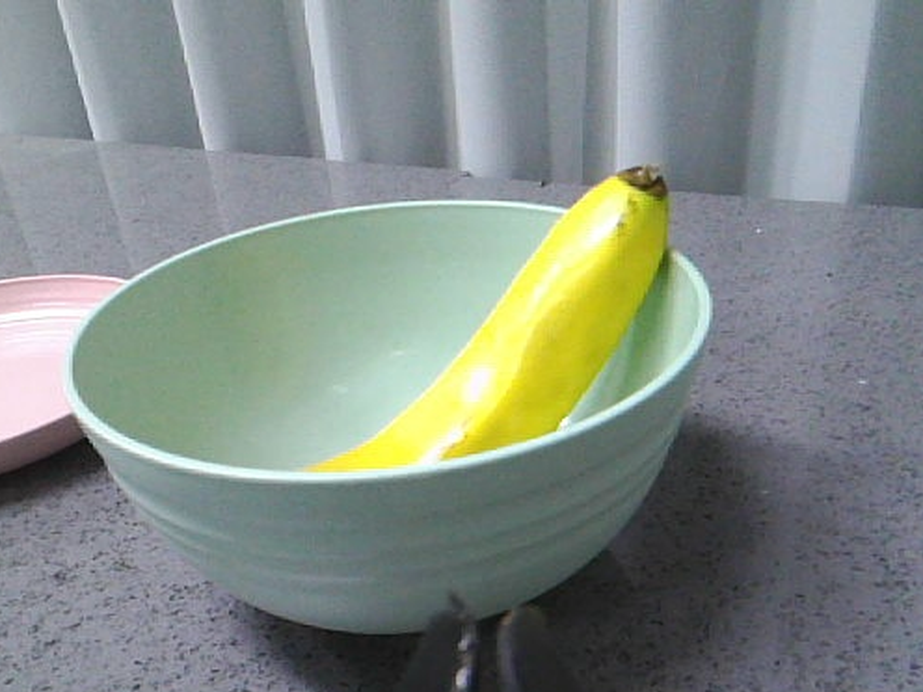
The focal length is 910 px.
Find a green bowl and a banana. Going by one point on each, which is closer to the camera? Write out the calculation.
Green bowl: at (250, 358), depth ~ 35.6 cm
Banana: at (555, 326), depth ~ 29.4 cm
Compare the depths: 29.4 < 35.6
Closer: banana
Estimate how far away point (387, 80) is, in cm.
73.7
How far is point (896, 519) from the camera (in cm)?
32.5
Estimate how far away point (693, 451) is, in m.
0.372
